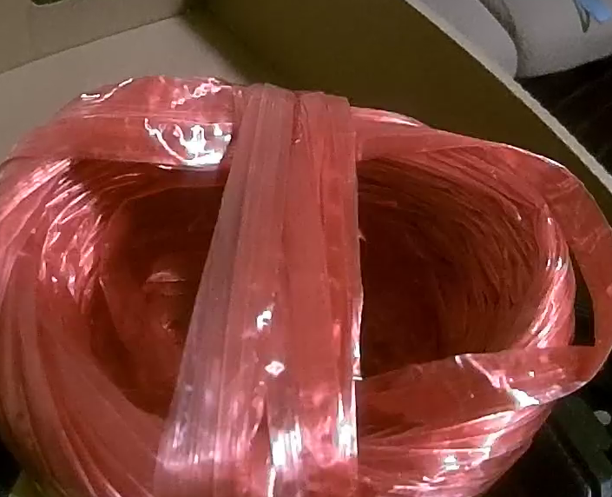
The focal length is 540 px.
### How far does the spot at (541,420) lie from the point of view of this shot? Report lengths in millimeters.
About 79 mm.

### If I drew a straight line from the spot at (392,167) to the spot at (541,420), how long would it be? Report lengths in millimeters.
About 55 mm.

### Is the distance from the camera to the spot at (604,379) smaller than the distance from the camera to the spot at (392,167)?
No.

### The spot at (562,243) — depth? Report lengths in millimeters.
About 94 mm.

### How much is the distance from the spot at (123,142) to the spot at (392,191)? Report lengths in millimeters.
About 53 mm.

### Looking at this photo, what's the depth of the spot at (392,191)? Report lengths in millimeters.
About 107 mm.

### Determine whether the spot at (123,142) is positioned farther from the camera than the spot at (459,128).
No.

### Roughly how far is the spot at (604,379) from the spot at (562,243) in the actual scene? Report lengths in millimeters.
About 84 mm.

